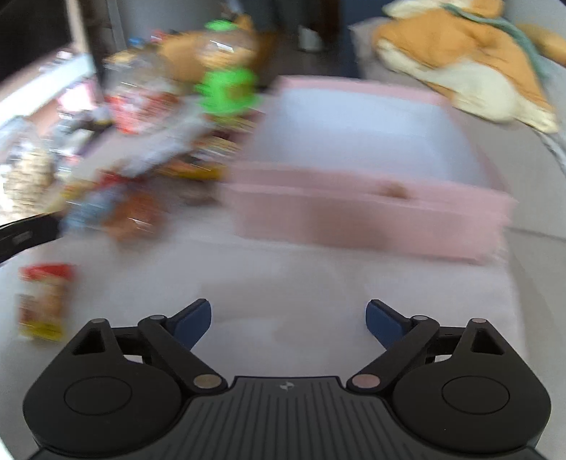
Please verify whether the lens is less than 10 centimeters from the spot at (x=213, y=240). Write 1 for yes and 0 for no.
0
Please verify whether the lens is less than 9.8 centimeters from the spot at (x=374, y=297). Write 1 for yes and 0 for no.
0
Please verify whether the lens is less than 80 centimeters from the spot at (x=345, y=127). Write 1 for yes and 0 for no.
1
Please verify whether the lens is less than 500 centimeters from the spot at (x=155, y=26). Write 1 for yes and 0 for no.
1
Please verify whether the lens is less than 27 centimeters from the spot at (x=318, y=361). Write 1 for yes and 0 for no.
1
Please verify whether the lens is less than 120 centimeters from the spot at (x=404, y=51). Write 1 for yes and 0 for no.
1
